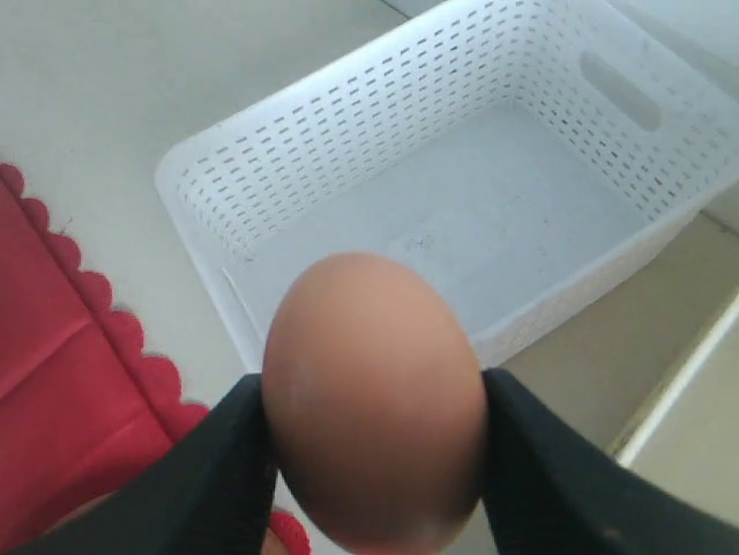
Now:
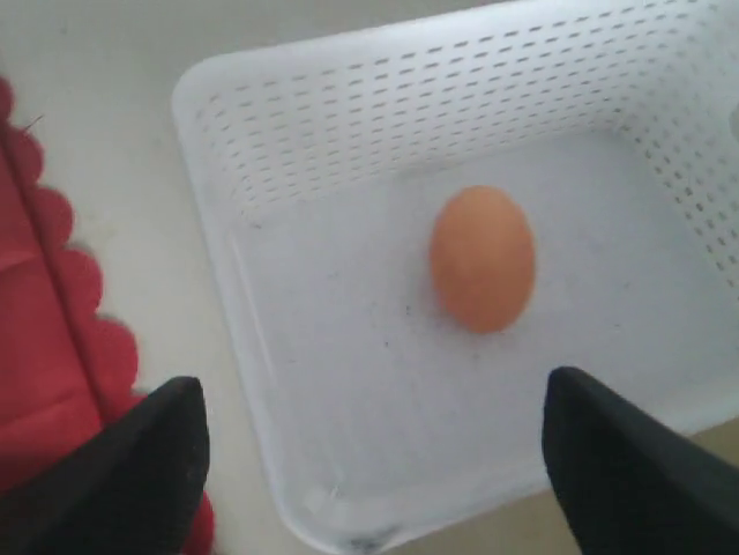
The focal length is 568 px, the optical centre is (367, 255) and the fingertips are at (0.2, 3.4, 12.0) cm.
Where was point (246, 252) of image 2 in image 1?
[244, 281]
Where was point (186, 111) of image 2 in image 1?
[168, 188]
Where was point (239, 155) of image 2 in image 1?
[217, 208]
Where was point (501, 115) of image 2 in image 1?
[411, 119]
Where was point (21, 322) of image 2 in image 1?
[90, 371]
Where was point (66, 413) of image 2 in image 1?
[136, 428]
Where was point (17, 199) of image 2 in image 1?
[67, 283]
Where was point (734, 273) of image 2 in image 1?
[626, 185]
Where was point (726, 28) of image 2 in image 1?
[553, 2]
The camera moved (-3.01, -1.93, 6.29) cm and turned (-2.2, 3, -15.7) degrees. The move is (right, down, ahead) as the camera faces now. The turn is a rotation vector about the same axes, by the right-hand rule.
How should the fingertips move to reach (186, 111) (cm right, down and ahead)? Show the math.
Same point in image 1: (168, 188)
Lens distortion: small, but the parallax is too slight for a reliable depth
Depth by eye ~ 17.3 cm
Right of the camera = (x - centre x) * depth / focal length = (186 - 367) * 17.3 / 568 = -5.5 cm
Down from the camera = (y - centre y) * depth / focal length = (111 - 255) * 17.3 / 568 = -4.4 cm
From the fingertips = (right, down, depth) - fingertips = (-5.5, -4.4, 17.3) - (0.2, 3.4, 12.0) = (-5.7, -7.8, 5.3) cm
Between the fingers? no
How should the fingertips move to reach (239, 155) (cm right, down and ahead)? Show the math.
Same point in image 1: (217, 208)
Lens distortion: small
Corrected for the turn = (217, 208) rotated by (2.2, -3, 15.7) degrees = (206, 142)
Shift in x = 206 - 239 = -33 px
Pixels from centre = 206 - 367 = -161 px
Depth = (focal length * move right - pixels from centre * move ahead) / shift = (568 * (-3.01) - (-161) * 6.29) / (-33) = (-1709.68 - (-1012.69)) / (-33) = -696.99 / (-33) = 21.1 cm
Right of the camera = (x - centre x) * depth / focal length = (239 - 367) * 21.1 / 568 = -4.8 cm
Down from the camera = (y - centre y) * depth / focal length = (155 - 255) * 21.1 / 568 = -3.7 cm
From the fingertips = (right, down, depth) - fingertips = (-4.8, -3.7, 21.1) - (0.2, 3.4, 12.0) = (-5.0, -7.1, 9.1) cm
Between the fingers? no
